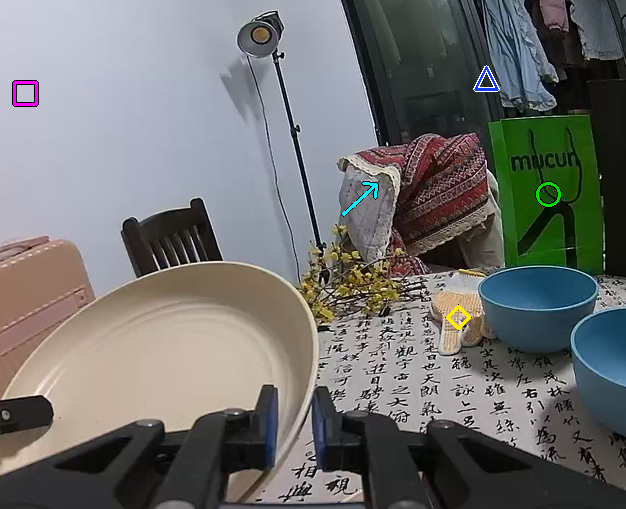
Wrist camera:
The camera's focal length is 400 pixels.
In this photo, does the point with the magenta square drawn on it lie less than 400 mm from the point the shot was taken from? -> no
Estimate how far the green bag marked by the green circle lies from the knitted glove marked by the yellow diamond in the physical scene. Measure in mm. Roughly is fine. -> 268 mm
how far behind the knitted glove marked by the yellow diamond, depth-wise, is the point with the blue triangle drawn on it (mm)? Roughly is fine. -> 1333 mm
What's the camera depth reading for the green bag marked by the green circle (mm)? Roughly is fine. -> 560 mm
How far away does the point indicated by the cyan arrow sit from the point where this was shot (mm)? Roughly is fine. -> 1139 mm
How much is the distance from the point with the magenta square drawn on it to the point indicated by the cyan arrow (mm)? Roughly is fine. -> 993 mm
